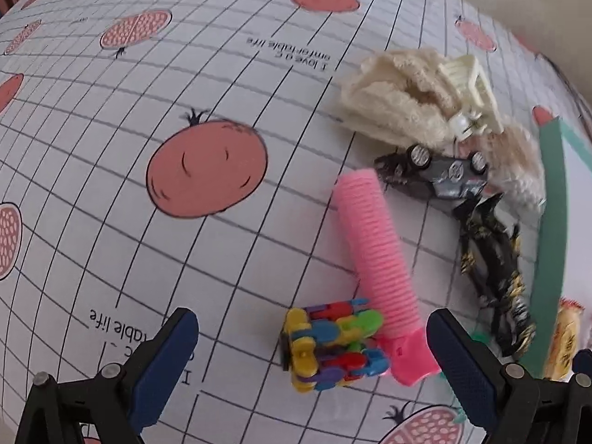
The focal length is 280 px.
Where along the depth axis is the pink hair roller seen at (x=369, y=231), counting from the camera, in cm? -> 13.1 cm
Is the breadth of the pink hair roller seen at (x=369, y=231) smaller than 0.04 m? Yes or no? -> yes
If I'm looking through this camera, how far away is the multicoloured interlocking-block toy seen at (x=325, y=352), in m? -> 0.108 m
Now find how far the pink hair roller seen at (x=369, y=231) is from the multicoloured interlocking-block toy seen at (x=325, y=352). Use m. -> 0.058 m
